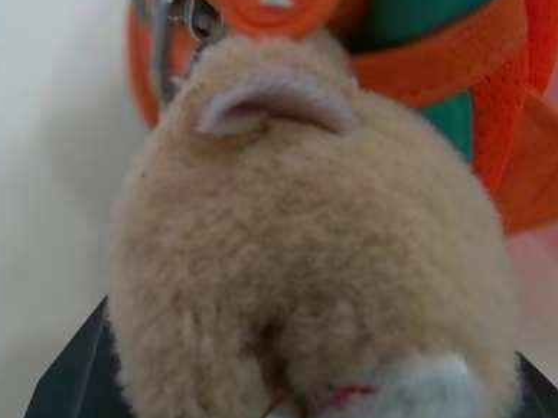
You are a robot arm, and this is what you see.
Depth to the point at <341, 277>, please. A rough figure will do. 6 cm
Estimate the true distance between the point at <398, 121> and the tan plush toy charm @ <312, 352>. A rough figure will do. 3 cm
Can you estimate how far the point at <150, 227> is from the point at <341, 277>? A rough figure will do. 2 cm
